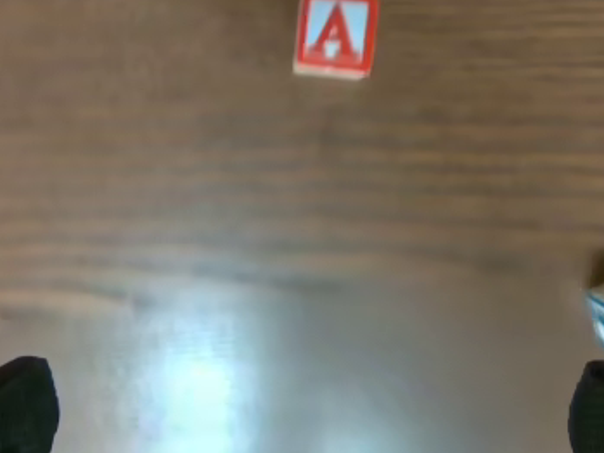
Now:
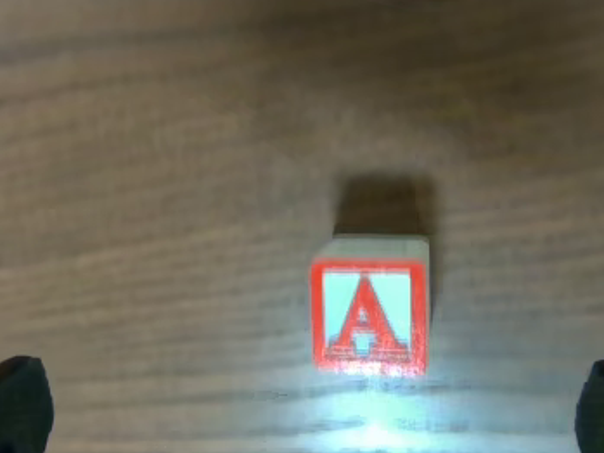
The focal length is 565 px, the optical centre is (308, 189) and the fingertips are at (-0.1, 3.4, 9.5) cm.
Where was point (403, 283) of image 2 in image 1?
[363, 11]
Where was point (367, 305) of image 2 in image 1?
[338, 23]
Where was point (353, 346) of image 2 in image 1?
[324, 52]
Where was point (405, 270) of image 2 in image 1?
[365, 2]
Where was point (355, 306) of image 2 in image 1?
[329, 23]
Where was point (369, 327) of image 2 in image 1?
[336, 39]
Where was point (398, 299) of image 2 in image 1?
[358, 22]
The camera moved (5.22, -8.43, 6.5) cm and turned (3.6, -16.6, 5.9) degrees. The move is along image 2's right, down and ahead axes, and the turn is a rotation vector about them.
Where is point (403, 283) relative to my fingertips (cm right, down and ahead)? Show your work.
Match in image 1: (363, 11)
Lens distortion: small
Corrected for the turn = (363, 11) rotated by (-3.6, 16.6, -5.9) degrees = (517, 25)
Disparity in y = 25 − 283 = -258 px
Pixels from centre = 25 − 189 = -164 px
Depth = (focal length × move down − pixels from centre × move ahead) ÷ disparity = (565 × (-8.43) − (-164) × 6.5) ÷ (-258) = (-4762.95 − (-1066)) ÷ (-258) = -3696.95 ÷ (-258) = 14.3 cm
Right of the camera = (x − centre x) × depth ÷ focal length = (403 − 308) × 14.3 ÷ 565 = 2.4 cm
Down from the camera = (y − centre y) × depth ÷ focal length = (283 − 189) × 14.3 ÷ 565 = 2.4 cm
Offset = (right, down, depth) − fingertips = (2.4, 2.4, 14.3) − (-0.1, 3.4, 9.5) = (2.5, -1.0, 4.8) cm
Between the fingers? no
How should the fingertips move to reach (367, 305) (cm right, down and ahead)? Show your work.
Match in image 1: (338, 23)
Lens distortion: small
Corrected for the turn = (338, 23) rotated by (-3.6, 16.6, -5.9) degrees = (491, 42)
Disparity in y = 42 − 305 = -263 px
Pixels from centre = 42 − 189 = -147 px
Depth = (focal length × move down − pixels from centre × move ahead) ÷ disparity = (565 × (-8.43) − (-147) × 6.5) ÷ (-263) = (-4762.95 − (-955.5)) ÷ (-263) = -3807.45 ÷ (-263) = 14.5 cm
Right of the camera = (x − centre x) × depth ÷ focal length = (367 − 308) × 14.5 ÷ 565 = 1.5 cm
Down from the camera = (y − centre y) × depth ÷ focal length = (305 − 189) × 14.5 ÷ 565 = 3.0 cm
Offset = (right, down, depth) − fingertips = (1.5, 3.0, 14.5) − (-0.1, 3.4, 9.5) = (1.6, -0.4, 5.0) cm
Between the fingers? no
